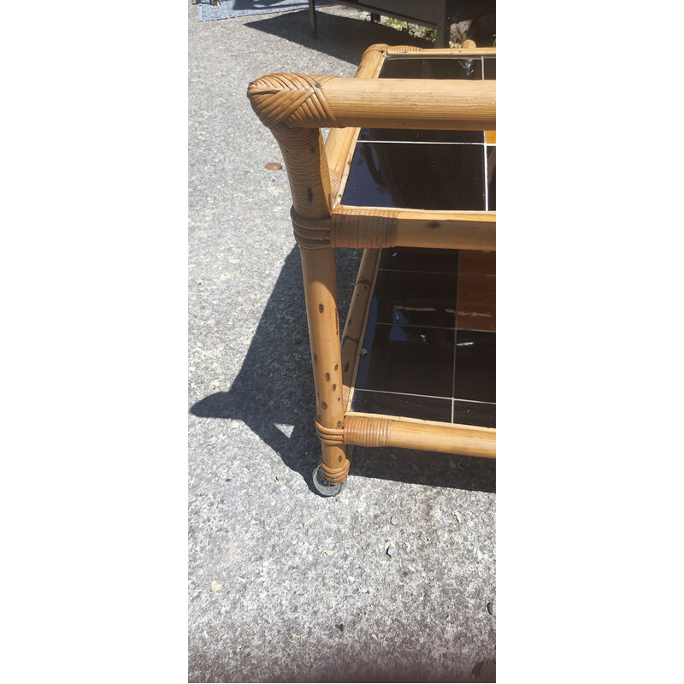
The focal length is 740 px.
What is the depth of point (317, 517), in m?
1.304
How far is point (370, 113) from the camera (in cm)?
82.9
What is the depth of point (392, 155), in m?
1.232
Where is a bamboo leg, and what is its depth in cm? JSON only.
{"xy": [326, 358], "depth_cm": 114.4}
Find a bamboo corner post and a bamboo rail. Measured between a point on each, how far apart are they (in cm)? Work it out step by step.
Bamboo corner post: at (316, 262), depth ~ 103.4 cm
Bamboo rail: at (374, 103), depth ~ 82.4 cm
Gap across the image ~ 17.1 cm
Depth gap = 103.4 - 82.4 = 21.0 cm
Total distance = sqrt(gap across the image**2 + depth gap**2) = sqrt(17.1**2 + 21.0**2) = 27.1 cm
